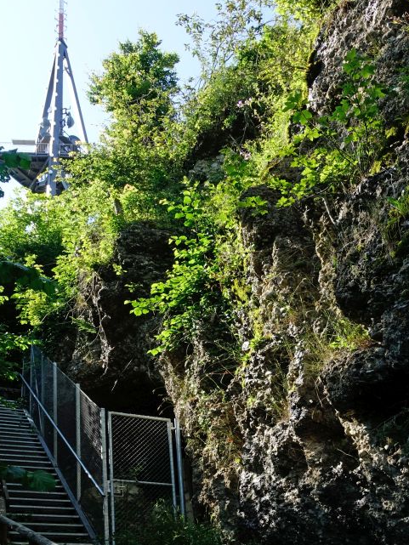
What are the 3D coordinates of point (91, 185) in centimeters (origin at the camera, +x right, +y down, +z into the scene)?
(-271, -206, 1597)

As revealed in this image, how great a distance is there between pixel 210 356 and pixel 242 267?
4.44ft

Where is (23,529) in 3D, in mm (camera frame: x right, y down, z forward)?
(-1641, 2324, 5797)

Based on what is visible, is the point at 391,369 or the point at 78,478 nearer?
the point at 391,369

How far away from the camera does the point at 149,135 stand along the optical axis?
619 inches

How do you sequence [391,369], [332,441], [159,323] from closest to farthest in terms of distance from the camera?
1. [391,369]
2. [332,441]
3. [159,323]

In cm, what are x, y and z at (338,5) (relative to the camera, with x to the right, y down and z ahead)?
(177, -349, 878)

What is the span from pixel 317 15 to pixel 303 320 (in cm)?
496

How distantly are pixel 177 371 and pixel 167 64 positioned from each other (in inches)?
536

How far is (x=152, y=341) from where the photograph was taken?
37.1 ft

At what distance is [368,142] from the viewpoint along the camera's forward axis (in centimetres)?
691

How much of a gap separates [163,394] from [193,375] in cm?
241

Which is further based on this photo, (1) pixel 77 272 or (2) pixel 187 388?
(1) pixel 77 272

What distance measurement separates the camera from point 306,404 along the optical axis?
6.61 metres

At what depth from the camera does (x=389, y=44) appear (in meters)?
7.24

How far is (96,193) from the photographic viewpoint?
1563 cm

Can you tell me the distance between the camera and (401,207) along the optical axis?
592 cm

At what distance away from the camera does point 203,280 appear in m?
9.78

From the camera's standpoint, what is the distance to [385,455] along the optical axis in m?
5.46

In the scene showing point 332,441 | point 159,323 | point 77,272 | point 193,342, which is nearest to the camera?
point 332,441

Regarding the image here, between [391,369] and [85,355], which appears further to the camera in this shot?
[85,355]

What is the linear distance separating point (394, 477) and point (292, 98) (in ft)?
12.4

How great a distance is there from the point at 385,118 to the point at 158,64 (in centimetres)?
1529
